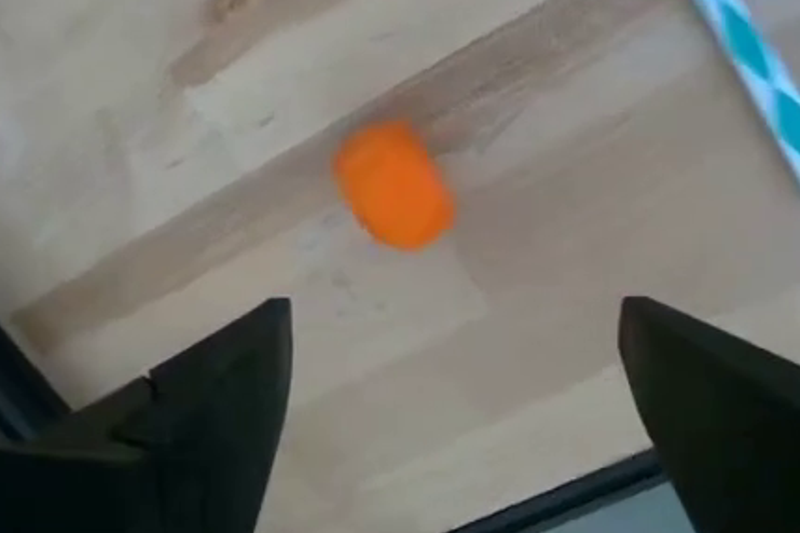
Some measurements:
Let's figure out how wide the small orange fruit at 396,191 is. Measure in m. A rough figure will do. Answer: 0.03 m
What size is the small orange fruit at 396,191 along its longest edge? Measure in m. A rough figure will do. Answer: 0.05 m
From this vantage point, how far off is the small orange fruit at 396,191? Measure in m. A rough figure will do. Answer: 0.19 m
